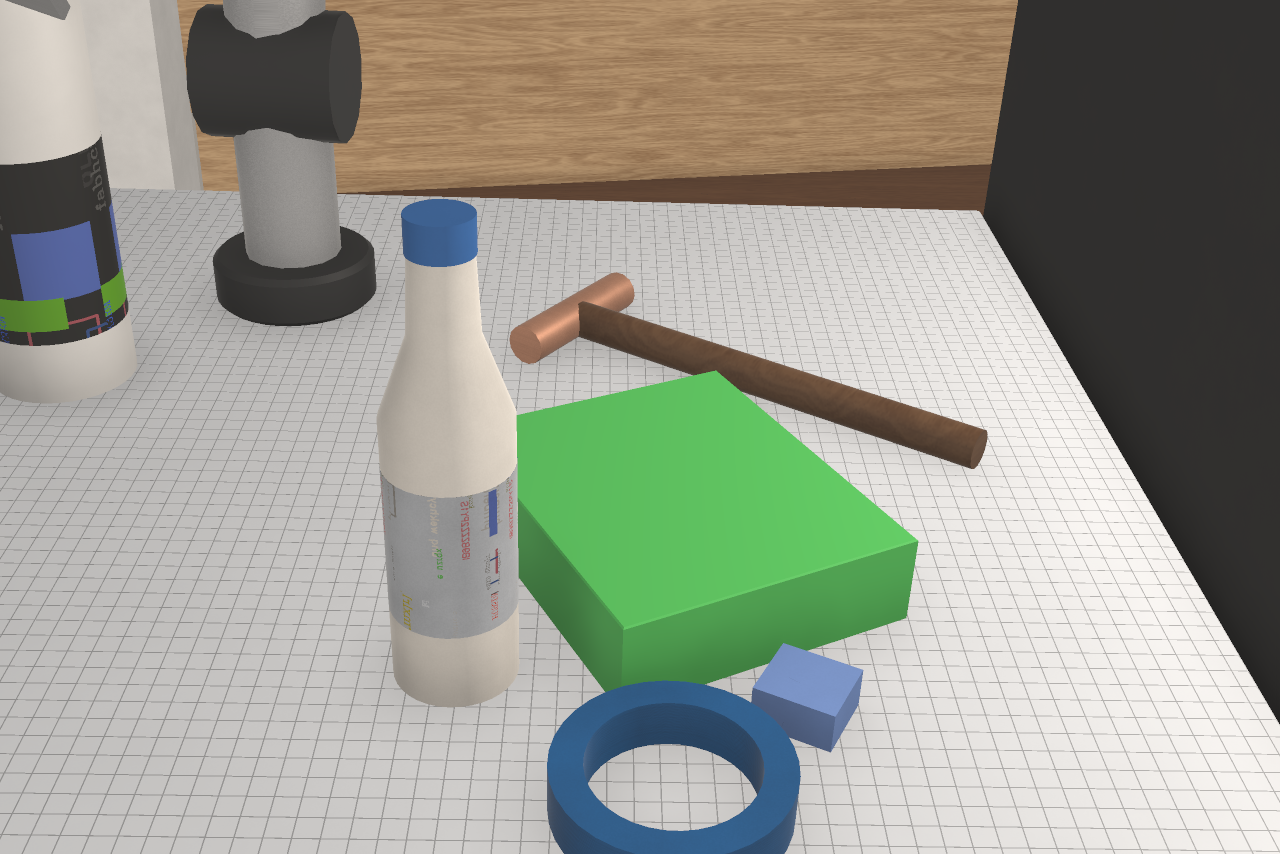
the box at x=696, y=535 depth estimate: 70.7 centimetres
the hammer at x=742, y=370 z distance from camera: 92.1 centimetres
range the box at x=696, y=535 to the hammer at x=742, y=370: 23.5 centimetres
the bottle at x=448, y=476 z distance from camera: 60.3 centimetres
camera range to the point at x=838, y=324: 103.0 centimetres
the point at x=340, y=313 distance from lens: 100.6 centimetres
